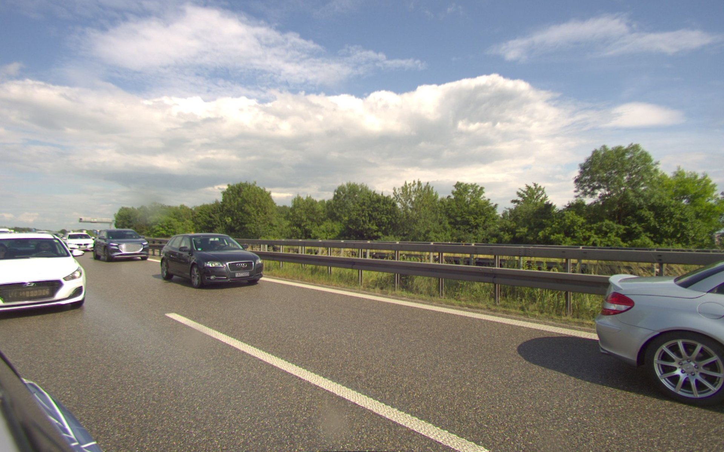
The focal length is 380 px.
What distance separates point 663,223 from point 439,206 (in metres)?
20.9

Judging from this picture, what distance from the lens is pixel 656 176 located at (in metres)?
28.3

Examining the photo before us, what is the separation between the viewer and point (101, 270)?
1482 centimetres

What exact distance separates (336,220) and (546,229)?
3108 centimetres

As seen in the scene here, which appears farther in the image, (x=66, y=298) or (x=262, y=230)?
(x=262, y=230)

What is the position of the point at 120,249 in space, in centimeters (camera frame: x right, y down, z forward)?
(-1171, 120, 1863)

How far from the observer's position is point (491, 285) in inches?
346

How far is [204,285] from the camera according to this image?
1017 cm

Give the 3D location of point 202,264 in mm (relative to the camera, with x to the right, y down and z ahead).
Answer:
(-4013, 1013, 9827)

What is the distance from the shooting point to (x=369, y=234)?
141 feet

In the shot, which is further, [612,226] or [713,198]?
[713,198]

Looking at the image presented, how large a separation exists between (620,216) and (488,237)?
34.2 ft

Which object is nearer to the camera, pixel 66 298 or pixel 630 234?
pixel 66 298

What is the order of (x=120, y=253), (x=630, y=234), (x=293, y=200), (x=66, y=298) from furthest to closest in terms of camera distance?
(x=293, y=200), (x=630, y=234), (x=120, y=253), (x=66, y=298)

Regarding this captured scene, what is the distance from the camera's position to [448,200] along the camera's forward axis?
5059 cm

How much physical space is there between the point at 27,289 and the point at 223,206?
7293 centimetres

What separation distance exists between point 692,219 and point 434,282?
27.4 metres

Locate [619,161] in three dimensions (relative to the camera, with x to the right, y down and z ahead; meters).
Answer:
(19.71, -4.58, 28.19)

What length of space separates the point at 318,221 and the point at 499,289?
4823cm

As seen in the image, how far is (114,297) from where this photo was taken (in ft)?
27.9

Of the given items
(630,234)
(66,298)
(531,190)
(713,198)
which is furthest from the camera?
(531,190)

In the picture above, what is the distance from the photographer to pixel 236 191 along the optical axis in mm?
79461

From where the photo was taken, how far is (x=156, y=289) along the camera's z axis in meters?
9.66
